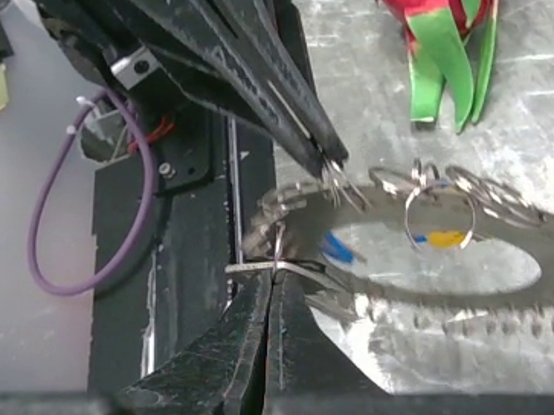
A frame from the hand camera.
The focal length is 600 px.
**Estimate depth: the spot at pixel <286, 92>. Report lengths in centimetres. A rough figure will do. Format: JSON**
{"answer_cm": 17}

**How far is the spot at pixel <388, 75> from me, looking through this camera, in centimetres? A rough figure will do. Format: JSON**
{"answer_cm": 45}

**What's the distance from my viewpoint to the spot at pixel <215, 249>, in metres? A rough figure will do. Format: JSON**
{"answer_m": 0.44}

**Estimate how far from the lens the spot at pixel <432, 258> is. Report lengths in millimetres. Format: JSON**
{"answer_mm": 374}

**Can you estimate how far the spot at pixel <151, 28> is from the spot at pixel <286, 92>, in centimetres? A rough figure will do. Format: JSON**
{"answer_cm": 6}

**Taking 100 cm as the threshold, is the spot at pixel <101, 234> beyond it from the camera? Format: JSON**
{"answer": false}

